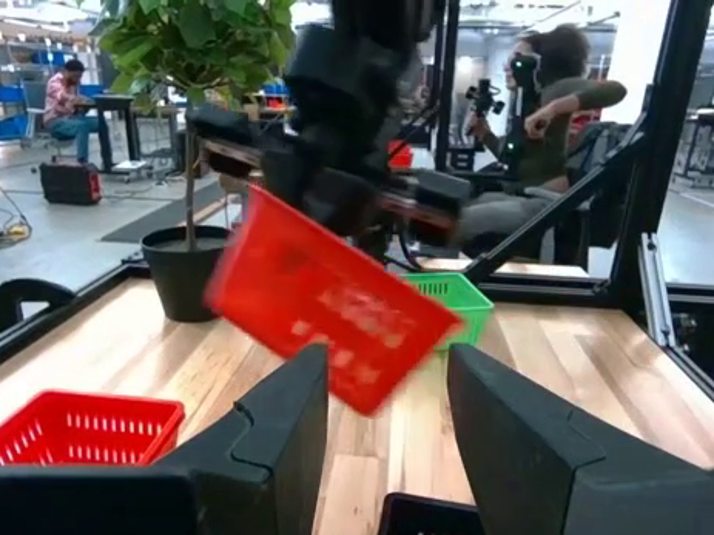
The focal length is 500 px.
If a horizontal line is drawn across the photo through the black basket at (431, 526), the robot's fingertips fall above it.
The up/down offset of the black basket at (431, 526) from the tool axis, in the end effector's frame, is 20.8 centimetres down.
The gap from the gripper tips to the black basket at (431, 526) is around 26.3 centimetres.
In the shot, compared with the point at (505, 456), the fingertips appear higher.
